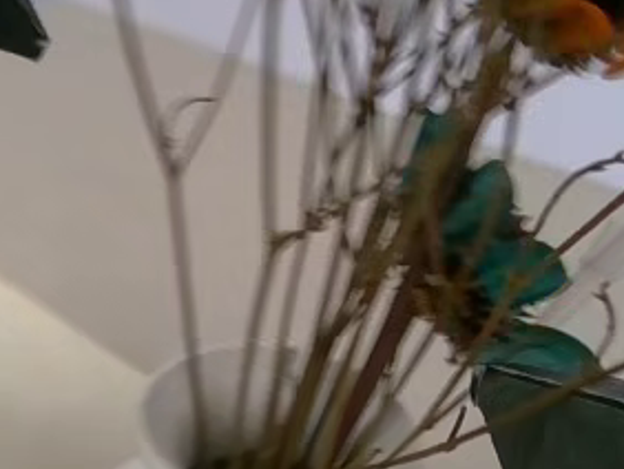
Find the depth of point [7, 3]. No need to be exact. -> 0.17 m from the camera.
Looking at this photo, what's the depth of point [459, 116]? No need to be exact. -> Around 0.13 m.
Is point [622, 465] nearer to the camera than point [425, 206], or the other way round? -> Point [622, 465] is the nearer one.
What depth would a depth sensor at the camera report for point [468, 76]? No need to be exact. -> Its depth is about 0.13 m.
Depth reading at point [397, 158]? No need to be exact. -> 0.14 m from the camera.
How much distance separates the camera from point [58, 368]? No need to be exact. -> Depth: 0.37 m.
